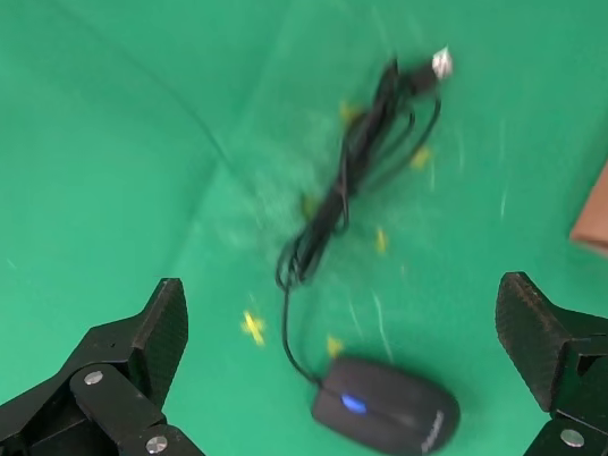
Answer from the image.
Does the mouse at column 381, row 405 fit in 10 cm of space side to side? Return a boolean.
true

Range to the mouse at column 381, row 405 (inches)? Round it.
I'd estimate 13 in.

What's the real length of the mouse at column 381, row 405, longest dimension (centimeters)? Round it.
Somewhere around 10 cm.

